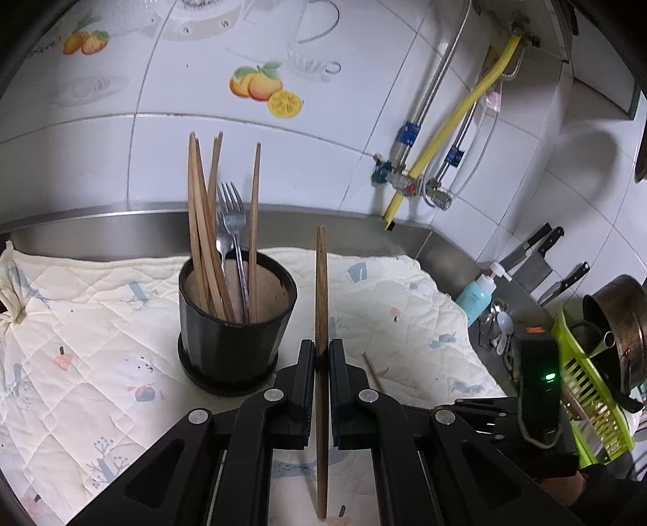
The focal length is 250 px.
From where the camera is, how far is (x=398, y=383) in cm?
31.1

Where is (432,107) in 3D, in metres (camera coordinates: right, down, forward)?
(0.199, -0.319, 0.345)

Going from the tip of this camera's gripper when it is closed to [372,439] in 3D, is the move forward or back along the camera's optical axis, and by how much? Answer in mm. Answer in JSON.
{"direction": "back", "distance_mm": 63}

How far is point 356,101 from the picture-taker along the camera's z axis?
28.7 centimetres

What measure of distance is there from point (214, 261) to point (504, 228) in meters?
0.650

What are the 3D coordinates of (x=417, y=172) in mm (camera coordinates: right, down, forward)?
(180, -208, 421)

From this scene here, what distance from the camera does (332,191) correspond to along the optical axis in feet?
1.262

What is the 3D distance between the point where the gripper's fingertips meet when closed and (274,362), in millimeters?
150

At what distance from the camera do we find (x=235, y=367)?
197 mm

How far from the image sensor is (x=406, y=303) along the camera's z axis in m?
0.463

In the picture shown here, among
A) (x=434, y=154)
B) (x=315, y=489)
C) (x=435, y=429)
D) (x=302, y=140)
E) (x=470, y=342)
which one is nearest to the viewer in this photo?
(x=435, y=429)

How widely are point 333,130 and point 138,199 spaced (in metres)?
0.274

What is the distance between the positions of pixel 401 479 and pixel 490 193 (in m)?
0.612

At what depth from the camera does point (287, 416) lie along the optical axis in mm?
74

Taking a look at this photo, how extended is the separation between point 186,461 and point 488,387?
0.485 m

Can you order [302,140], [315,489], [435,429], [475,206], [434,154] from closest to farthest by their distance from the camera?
[435,429] < [315,489] < [302,140] < [434,154] < [475,206]

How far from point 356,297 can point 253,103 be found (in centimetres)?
33.5

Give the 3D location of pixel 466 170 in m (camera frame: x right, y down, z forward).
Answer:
(0.336, -0.262, 0.479)

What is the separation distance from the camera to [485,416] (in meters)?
0.159

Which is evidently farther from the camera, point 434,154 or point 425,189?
point 425,189

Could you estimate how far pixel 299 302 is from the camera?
1.208 feet

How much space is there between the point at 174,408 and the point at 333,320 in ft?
0.806

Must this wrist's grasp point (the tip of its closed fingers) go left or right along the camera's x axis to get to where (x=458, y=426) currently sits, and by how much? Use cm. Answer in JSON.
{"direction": "right", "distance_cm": 4.2}

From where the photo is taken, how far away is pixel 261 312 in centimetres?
24.8

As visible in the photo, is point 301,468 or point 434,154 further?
point 434,154

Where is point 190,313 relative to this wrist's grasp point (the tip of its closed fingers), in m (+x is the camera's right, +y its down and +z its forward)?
(-0.099, -0.011, 0.035)

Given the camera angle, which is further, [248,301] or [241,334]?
[248,301]
